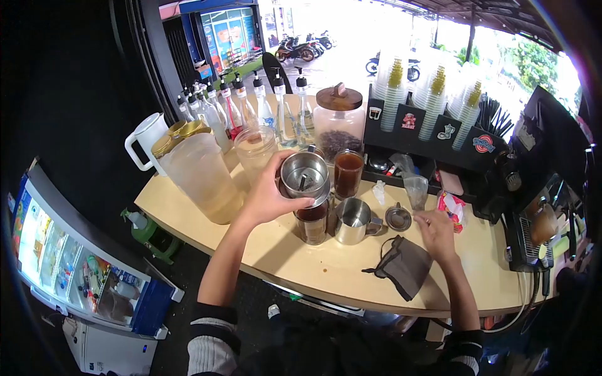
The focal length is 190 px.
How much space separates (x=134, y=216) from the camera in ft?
3.49

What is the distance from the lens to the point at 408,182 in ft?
1.42

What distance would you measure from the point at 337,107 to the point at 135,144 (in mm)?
738

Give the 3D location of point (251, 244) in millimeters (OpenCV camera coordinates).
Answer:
(-135, 126, 459)

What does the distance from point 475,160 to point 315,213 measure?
1.808 feet

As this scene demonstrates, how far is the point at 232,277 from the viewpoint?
299 millimetres

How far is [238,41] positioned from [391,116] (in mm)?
8969

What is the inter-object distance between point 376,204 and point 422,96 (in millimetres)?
309

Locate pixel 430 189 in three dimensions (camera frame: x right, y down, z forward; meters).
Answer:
(0.354, -0.012, 0.460)

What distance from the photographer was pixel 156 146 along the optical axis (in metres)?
0.49

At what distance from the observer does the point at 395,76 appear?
33.3 cm

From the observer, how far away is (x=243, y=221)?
0.28 meters

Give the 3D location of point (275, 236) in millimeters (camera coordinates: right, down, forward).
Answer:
(-72, 105, 463)

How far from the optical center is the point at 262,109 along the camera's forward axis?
0.59 meters

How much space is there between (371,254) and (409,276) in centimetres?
10.8

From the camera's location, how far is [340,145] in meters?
0.55

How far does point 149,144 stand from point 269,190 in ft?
2.06

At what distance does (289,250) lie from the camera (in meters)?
0.44
